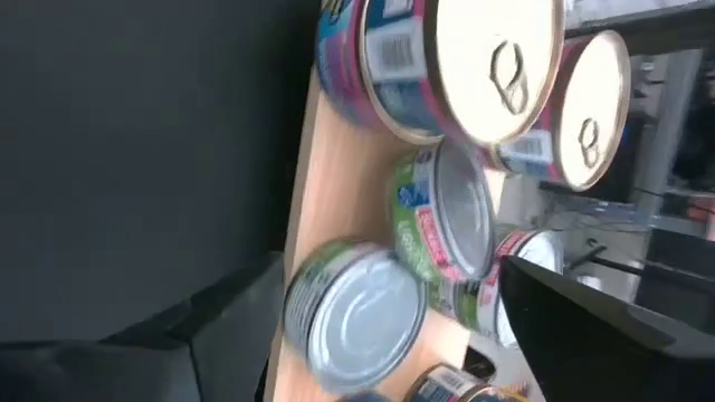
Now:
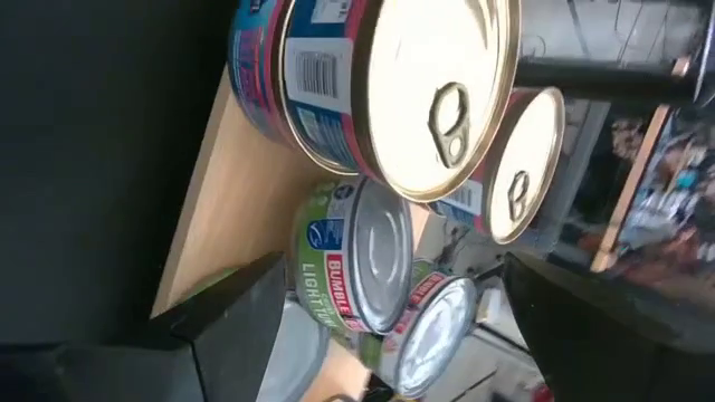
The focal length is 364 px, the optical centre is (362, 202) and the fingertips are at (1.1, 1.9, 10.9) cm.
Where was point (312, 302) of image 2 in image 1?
[410, 255]
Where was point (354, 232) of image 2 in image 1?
[438, 188]
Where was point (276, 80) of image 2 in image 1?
[361, 69]
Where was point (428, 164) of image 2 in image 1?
[496, 113]
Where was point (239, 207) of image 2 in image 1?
[338, 187]
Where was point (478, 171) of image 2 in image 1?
[544, 117]
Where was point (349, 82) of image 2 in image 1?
[422, 46]
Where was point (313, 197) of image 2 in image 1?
[398, 167]
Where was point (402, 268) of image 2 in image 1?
[485, 220]
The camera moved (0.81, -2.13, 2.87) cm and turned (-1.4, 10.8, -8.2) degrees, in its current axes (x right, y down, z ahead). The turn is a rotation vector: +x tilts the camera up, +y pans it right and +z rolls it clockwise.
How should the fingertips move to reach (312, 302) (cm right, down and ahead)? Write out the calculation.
In image 1: (410, 255)
Lens distortion: small
Corrected for the turn = (410, 255) rotated by (1.4, -10.8, 8.2) degrees = (334, 247)
Parallax in y = 247 - 302 = -55 px
Pixels from centre = 247 - 202 = 45 px
Depth = (focal length × move down - pixels from centre × move ahead) / parallax = (364 × (-2.13) - 45 × 2.87) / (-55) = (-775.32 - 129.15) / (-55) = -904.47 / (-55) = 16.4 cm
Right of the camera = (x - centre x) × depth / focal length = (312 - 362) × 16.4 / 364 = -2.3 cm
Down from the camera = (y - centre y) × depth / focal length = (302 - 202) × 16.4 / 364 = 4.5 cm
From the fingertips = (right, down, depth) - fingertips = (-2.3, 4.5, 16.4) - (1.1, 1.9, 10.9) = (-3.4, 2.6, 5.5) cm
Would the fingertips close on that exact spot? no
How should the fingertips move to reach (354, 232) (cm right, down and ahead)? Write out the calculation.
In image 1: (438, 188)
Lens distortion: small
Corrected for the turn = (438, 188) rotated by (1.4, -10.8, 8.2) degrees = (370, 185)
Parallax in y = 185 - 232 = -47 px
Pixels from centre = 185 - 202 = -17 px
Depth = (focal length × move down - pixels from centre × move ahead) / parallax = (364 × (-2.13) - (-17) × 2.87) / (-47) = (-775.32 - (-48.79)) / (-47) = -726.53 / (-47) = 15.5 cm
Right of the camera = (x - centre x) × depth / focal length = (354 - 362) × 15.5 / 364 = -0.3 cm
Down from the camera = (y - centre y) × depth / focal length = (232 - 202) × 15.5 / 364 = 1.3 cm
From the fingertips = (right, down, depth) - fingertips = (-0.3, 1.3, 15.5) - (1.1, 1.9, 10.9) = (-1.4, -0.6, 4.6) cm
Would the fingertips close on that exact spot? no
